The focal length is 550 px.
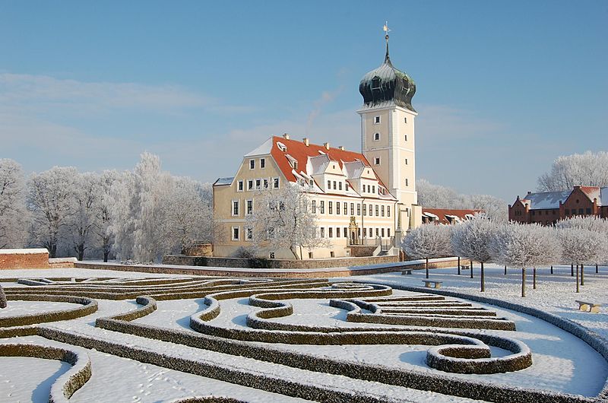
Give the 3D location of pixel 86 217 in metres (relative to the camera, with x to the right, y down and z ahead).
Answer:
(-25.11, 1.88, 63.59)

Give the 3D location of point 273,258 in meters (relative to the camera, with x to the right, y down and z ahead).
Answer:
(-2.58, 4.80, 46.16)

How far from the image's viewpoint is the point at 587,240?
30.8 m

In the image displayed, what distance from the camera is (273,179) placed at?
1980 inches

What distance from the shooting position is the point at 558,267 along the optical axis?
47.6 meters

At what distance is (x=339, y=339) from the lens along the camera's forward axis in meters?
15.2

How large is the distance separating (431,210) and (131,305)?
200 feet

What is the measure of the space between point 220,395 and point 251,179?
4163cm

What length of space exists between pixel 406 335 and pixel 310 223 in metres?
30.1

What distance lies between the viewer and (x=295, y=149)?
179ft

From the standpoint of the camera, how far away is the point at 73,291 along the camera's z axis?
24.9 m

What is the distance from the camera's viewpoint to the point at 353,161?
5850 centimetres

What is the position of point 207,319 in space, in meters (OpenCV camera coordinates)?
(-3.19, 3.92, 18.30)

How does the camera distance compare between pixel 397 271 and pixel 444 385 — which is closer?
pixel 444 385

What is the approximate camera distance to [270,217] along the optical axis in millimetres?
45875

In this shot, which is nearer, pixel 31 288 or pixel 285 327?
pixel 285 327

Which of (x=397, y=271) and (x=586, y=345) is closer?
(x=586, y=345)

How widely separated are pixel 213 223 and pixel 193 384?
137 feet

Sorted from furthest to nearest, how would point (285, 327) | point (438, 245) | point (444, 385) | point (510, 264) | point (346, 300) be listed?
point (438, 245) → point (510, 264) → point (346, 300) → point (285, 327) → point (444, 385)

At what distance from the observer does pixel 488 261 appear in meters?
31.5

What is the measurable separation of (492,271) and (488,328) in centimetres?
2704

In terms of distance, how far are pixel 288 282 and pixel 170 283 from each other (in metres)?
6.29

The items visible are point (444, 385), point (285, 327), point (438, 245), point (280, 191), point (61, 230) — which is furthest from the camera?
point (61, 230)
